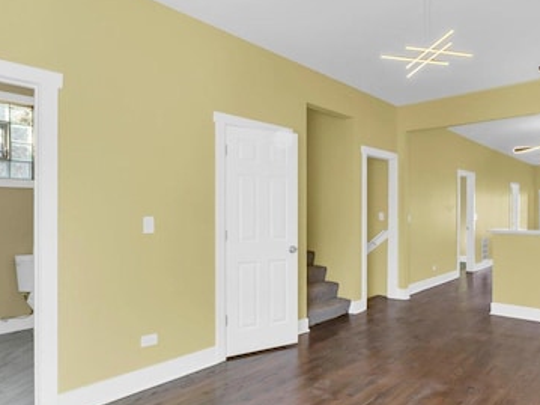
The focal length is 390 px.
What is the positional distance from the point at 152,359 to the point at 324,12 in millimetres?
3064

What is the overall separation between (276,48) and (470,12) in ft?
6.02

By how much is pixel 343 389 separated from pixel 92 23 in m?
3.22

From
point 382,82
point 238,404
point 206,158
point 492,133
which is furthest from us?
point 492,133

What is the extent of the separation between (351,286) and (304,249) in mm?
1253

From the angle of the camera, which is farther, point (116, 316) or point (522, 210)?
point (522, 210)

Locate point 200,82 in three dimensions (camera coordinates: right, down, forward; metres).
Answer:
(-0.57, -1.05, 3.47)

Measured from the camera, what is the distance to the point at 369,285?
597 centimetres

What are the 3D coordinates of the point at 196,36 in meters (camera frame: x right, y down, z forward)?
(-0.60, -1.43, 3.43)

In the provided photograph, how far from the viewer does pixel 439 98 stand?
5.21 metres

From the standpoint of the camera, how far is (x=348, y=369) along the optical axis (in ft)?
10.9

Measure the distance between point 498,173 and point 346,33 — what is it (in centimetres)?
748

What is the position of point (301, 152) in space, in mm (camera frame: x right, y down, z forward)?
(380, -558, 4321)

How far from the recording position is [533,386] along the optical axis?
9.23 ft

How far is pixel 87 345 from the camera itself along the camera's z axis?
2868mm

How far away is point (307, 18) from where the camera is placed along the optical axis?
329 cm

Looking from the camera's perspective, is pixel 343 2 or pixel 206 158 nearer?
pixel 343 2

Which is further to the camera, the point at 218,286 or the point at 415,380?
the point at 218,286

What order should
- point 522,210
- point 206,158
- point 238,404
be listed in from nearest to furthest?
point 238,404 < point 206,158 < point 522,210

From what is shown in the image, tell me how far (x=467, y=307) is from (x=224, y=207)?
12.4 feet

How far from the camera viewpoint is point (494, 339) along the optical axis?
3.86 metres

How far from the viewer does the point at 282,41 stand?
12.3 feet

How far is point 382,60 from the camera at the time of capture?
4032mm
